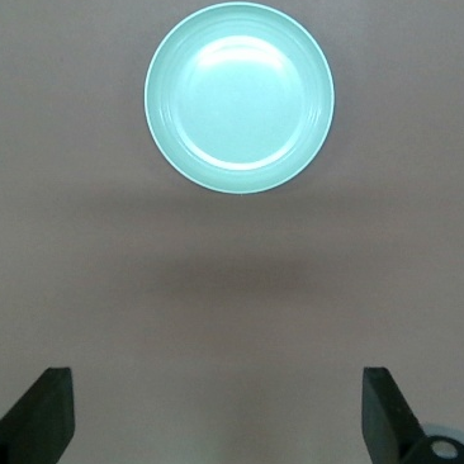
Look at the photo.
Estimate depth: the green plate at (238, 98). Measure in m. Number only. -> 0.532
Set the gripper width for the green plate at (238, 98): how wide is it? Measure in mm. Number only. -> 197
